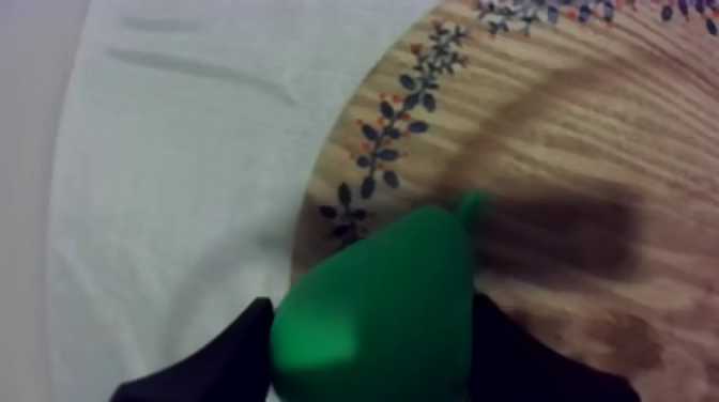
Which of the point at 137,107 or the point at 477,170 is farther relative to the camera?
the point at 137,107

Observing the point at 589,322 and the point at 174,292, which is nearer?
the point at 589,322

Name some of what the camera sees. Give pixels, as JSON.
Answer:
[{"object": "green pear", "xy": [380, 314]}]

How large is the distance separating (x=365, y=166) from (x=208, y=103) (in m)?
0.111

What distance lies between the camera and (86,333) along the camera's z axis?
0.290m

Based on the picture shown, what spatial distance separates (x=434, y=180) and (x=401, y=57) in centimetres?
5.7

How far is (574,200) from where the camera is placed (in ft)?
0.532

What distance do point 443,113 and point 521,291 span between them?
0.283ft

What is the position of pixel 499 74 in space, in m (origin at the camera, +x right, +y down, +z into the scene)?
(0.060, -0.056, 0.165)

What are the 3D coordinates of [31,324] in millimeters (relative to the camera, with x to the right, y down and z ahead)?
(-282, 103, 262)

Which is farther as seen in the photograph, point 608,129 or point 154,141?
point 154,141

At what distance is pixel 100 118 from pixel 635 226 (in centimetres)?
34.1

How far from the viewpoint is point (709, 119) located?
0.136 meters

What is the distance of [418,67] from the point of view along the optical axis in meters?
0.173

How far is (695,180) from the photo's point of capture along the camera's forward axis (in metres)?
0.142

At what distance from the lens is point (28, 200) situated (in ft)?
0.825

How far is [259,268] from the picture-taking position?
22.7 centimetres

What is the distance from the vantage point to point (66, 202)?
26.8 cm
